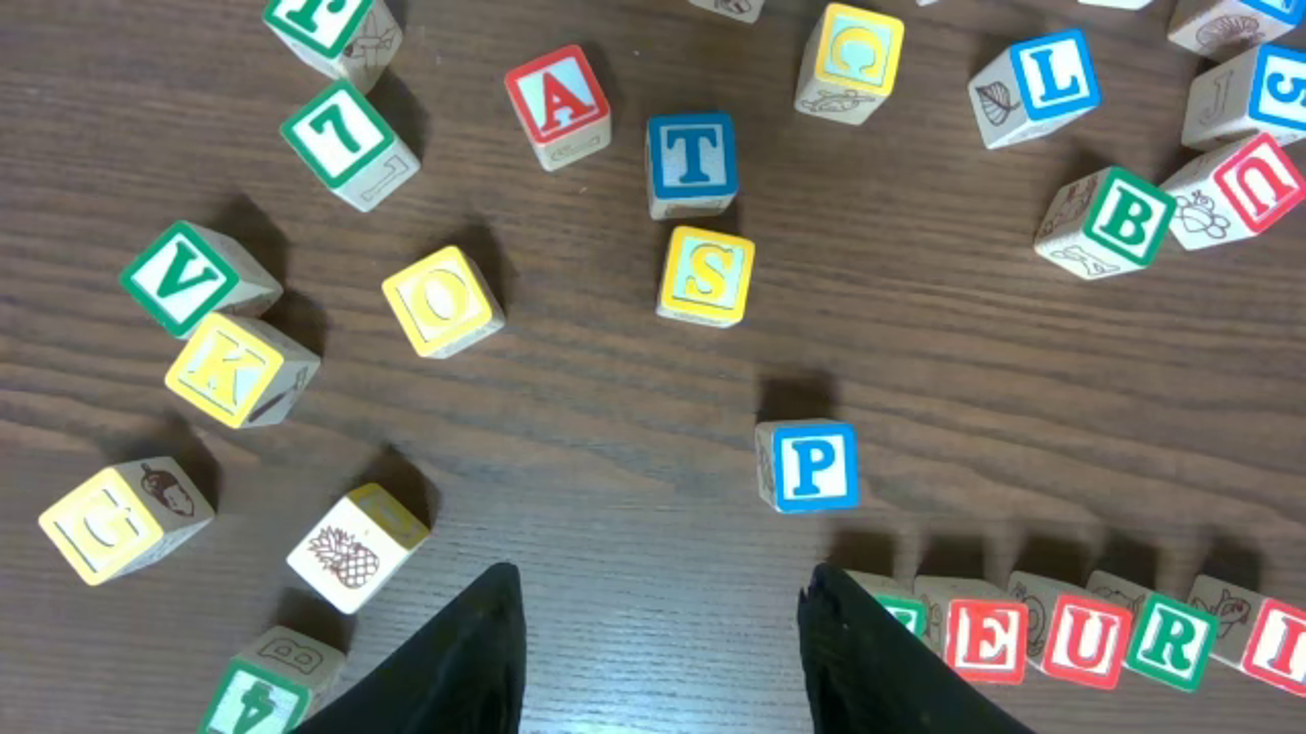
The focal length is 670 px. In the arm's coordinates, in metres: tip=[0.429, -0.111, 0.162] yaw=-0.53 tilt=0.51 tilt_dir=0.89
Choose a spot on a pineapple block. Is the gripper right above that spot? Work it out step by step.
Pineapple block: at (370, 533)
Where the gripper would land: (617, 473)
Offset right in the picture: about -0.085 m
Offset up in the picture: about -0.017 m
Picture right, in the arm's axes = (cos(yaw), sin(yaw)) = (cos(-0.53), sin(-0.53)) = (0.863, -0.506)
Picture up, in the arm's axes = (-sin(yaw), cos(yaw)) = (0.506, 0.863)
Move = offset right * picture right + offset up * picture up = -0.085 * (0.863, -0.506) + (-0.017) * (0.506, 0.863) = (-0.082, 0.028) m
Goal = tip + move = (0.429, -0.111) + (-0.082, 0.028) = (0.347, -0.083) m
Length of the move = sqrt((-0.082)^2 + 0.028^2) = 0.087 m
Lined up (within 0.02 m)? 0.087 >= 0.02, so no
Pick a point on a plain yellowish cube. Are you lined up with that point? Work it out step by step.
Plain yellowish cube: at (133, 512)
Where the gripper would land: (617, 473)
Offset right in the picture: about -0.163 m
Offset up in the picture: about -0.011 m
Picture right, in the arm's axes = (cos(yaw), sin(yaw)) = (cos(-0.53), sin(-0.53)) = (0.863, -0.506)
Picture up, in the arm's axes = (-sin(yaw), cos(yaw)) = (0.506, 0.863)
Move = offset right * picture right + offset up * picture up = -0.163 * (0.863, -0.506) + (-0.011) * (0.506, 0.863) = (-0.146, 0.073) m
Goal = tip + move = (0.429, -0.111) + (-0.146, 0.073) = (0.283, -0.038) m
Length of the move = sqrt((-0.146)^2 + 0.073^2) = 0.163 m
Lined up (within 0.02 m)? 0.163 >= 0.02, so no
